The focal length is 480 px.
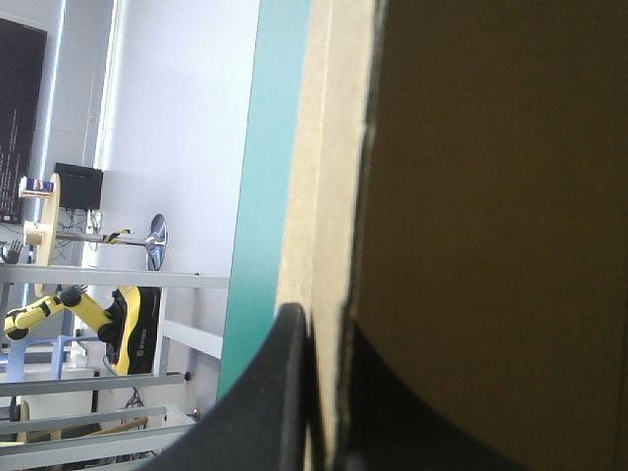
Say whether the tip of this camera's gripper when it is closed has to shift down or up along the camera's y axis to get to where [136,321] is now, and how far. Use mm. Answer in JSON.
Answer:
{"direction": "down", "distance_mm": 559}

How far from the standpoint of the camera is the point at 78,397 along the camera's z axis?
3.265 metres

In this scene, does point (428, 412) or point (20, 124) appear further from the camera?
point (20, 124)

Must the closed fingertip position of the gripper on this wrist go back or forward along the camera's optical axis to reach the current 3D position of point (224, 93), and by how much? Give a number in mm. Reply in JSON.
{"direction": "forward", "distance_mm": 2633}

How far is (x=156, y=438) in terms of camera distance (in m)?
1.776

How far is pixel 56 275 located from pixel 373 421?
5.185ft

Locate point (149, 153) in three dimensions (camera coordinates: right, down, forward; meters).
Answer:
(-1.204, -0.434, 3.657)

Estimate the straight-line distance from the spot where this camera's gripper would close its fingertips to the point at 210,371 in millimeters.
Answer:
2510

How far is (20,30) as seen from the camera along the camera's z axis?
4.143 m

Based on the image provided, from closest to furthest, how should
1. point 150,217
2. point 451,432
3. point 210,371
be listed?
point 451,432
point 210,371
point 150,217

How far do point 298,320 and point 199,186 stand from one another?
2861 mm

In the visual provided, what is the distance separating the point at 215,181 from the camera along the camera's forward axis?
2.727 meters

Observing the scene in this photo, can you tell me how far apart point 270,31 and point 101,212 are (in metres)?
4.301

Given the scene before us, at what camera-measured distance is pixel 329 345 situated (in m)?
0.091

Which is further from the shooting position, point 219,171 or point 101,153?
point 101,153

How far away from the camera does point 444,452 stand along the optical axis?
2.36 inches

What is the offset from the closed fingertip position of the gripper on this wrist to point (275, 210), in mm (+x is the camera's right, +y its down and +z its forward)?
(-37, -32, 367)

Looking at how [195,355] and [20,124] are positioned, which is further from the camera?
[20,124]

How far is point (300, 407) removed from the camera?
76mm

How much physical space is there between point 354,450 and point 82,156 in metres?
4.821

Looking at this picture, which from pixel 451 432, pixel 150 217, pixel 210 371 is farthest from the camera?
pixel 150 217

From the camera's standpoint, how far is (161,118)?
3.525m

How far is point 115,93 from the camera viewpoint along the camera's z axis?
14.927 ft

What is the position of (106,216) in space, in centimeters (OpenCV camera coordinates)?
(-182.2, 4.6, 437.1)

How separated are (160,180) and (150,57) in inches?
44.18

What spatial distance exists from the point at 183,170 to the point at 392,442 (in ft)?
10.427

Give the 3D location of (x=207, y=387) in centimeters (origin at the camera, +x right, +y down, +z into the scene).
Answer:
(-51.4, 88.4, 245.1)
